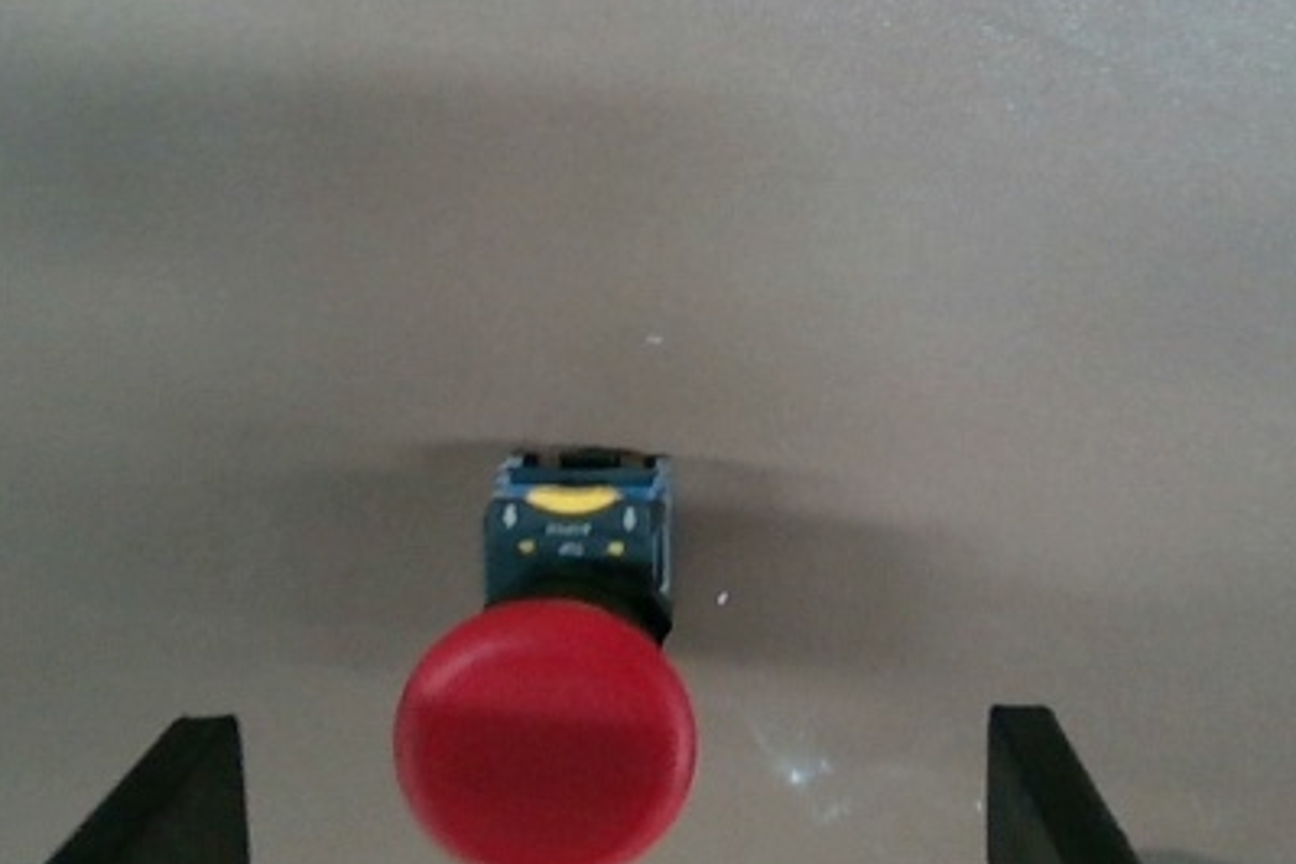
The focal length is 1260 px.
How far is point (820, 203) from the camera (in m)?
0.223
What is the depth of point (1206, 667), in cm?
23.9
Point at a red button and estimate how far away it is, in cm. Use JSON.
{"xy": [544, 719], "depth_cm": 15.9}
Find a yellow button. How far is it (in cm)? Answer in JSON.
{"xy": [557, 495], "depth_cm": 19.6}
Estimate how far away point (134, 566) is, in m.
0.232
